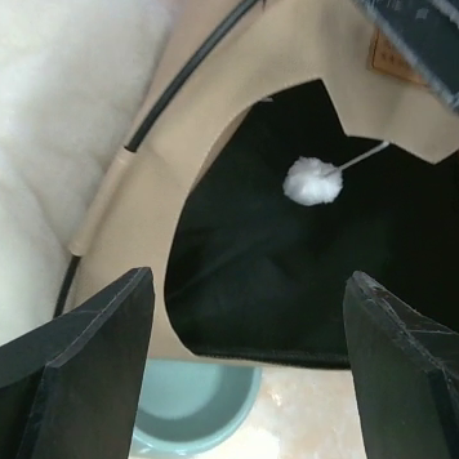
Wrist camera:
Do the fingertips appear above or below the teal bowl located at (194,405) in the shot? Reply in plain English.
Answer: In the shot, the fingertips are above the teal bowl located at (194,405).
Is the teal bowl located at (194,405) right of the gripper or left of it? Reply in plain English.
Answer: To reach the teal bowl located at (194,405), the hand has to go left.
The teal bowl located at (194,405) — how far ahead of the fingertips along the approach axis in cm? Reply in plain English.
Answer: The fingertips would come level with the teal bowl located at (194,405) after a forward move of 7.9 cm.
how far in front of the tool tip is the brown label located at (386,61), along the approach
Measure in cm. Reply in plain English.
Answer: The approach depth from the fingertips to the brown label located at (386,61) is about 17.7 cm.
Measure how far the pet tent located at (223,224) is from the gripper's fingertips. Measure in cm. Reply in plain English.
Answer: Measured at the fingertips, my distance to the pet tent located at (223,224) is 30.0 cm.
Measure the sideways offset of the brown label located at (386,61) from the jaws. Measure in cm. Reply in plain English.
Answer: Taken left-right from the claw, the brown label located at (386,61) is located 8.1 cm to the right.
